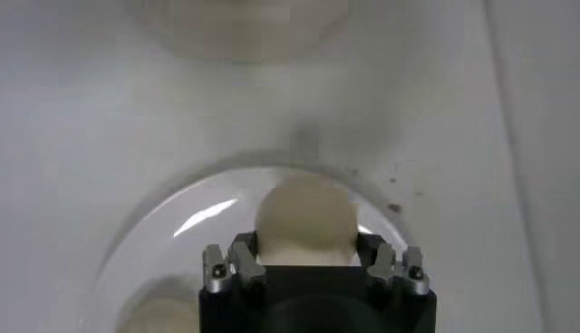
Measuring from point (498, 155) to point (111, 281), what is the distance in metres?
0.439

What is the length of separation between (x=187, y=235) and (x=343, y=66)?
257 millimetres

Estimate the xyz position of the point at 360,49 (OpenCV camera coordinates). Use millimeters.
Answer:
(81, -144, 358)

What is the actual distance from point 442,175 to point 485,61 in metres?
0.161

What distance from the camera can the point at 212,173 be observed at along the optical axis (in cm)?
31.5

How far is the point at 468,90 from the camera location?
36.6 cm

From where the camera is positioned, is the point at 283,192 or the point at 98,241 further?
the point at 98,241

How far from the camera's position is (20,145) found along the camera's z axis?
0.992 ft

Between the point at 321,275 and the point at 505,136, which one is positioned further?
the point at 505,136

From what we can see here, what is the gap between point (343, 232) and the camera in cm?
21.4

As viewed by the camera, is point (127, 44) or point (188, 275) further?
point (127, 44)

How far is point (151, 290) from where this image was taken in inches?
11.12

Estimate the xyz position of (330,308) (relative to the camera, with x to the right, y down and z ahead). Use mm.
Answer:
(16, 62, 131)

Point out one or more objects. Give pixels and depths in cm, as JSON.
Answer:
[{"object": "baozi", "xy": [304, 222], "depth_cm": 21.3}]

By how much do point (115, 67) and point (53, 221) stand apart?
17.3 centimetres

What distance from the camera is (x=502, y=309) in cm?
32.1

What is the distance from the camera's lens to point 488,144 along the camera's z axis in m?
0.355

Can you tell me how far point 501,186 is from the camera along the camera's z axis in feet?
1.134
